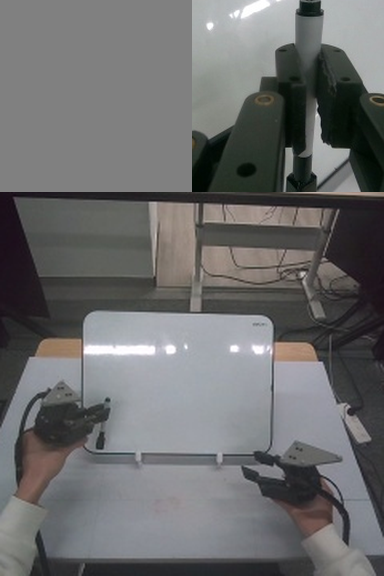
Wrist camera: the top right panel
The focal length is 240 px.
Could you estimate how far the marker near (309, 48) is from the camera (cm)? 10.2 cm or so.
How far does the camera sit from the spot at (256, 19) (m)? Somewhere near 0.155 m.
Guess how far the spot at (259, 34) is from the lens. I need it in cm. It's about 15.6 cm away.
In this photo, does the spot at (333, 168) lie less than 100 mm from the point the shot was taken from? No.
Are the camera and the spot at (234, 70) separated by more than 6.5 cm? Yes.
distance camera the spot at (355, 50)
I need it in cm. 19.2 cm.
